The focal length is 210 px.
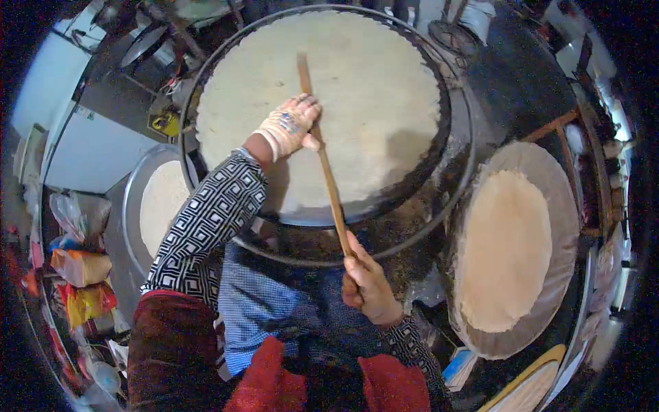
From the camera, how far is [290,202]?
1.325 ft

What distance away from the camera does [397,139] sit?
1.315ft

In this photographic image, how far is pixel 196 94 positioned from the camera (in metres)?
0.482

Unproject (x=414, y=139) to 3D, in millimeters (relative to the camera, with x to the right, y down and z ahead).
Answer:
(192, -136, 398)

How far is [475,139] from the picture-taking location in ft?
1.356

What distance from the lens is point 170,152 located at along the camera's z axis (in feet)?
2.362

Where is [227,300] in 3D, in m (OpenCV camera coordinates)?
(-0.228, 0.228, 0.428)

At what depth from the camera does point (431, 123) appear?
39.5cm

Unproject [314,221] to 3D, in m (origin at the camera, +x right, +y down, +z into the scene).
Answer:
(-0.017, 0.033, 0.403)

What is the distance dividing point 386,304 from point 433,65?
0.561 m

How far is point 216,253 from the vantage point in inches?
9.61

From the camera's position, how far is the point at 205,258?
223mm

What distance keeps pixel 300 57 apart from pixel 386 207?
42.3 cm

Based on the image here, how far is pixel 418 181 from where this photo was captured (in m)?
0.398
